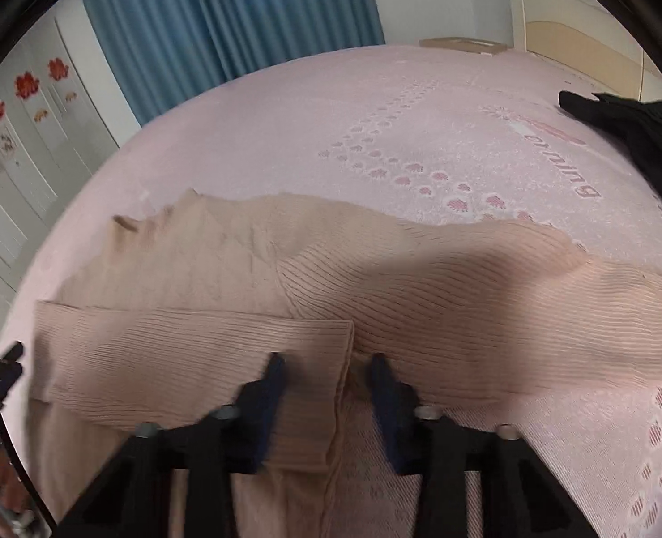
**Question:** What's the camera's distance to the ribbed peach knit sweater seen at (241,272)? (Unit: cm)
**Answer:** 18

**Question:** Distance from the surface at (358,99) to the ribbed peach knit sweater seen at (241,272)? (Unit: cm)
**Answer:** 37

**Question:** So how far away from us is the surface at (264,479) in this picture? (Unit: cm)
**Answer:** 10

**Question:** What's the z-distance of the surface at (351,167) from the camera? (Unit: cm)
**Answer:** 25

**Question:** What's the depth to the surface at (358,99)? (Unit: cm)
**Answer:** 39

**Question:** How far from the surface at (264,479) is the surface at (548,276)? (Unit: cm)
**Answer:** 18

